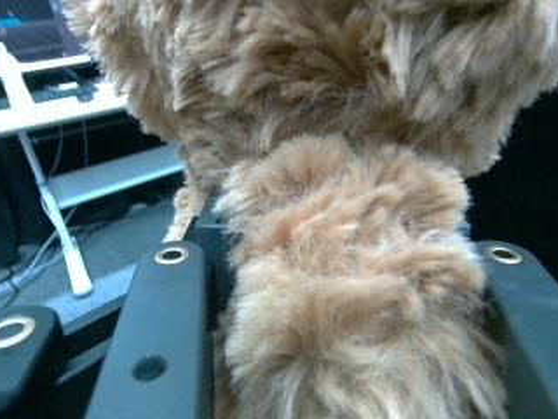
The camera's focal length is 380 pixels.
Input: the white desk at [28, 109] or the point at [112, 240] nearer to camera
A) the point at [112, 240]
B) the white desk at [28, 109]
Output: B) the white desk at [28, 109]
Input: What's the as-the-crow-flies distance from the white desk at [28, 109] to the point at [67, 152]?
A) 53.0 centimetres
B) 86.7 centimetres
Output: A) 53.0 centimetres
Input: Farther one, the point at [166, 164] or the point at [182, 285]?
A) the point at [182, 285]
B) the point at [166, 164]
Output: B) the point at [166, 164]
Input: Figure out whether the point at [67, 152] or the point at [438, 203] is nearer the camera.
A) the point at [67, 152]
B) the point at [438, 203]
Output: B) the point at [438, 203]
